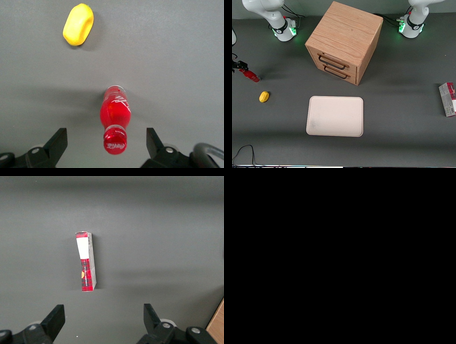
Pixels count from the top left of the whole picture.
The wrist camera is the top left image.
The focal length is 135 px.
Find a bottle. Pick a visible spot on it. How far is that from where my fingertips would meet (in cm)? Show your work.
Where the fingertips would meet: at (105, 130), depth ≈ 15.5 cm
Bottle: at (115, 113), depth ≈ 19.4 cm
Forward = object depth − fingertip depth = 19.4 − 15.5 = 3.9 cm
Right of the fingertips ≈ 1.2 cm
Down from the fingertips ≈ -1.1 cm
Total distance = √(forward² + right² + down²) = √(3.9² + 1.2² + (-1.1)²) = 4.2 cm
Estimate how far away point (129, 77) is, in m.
0.318
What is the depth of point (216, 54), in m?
0.311
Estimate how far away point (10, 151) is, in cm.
35.5
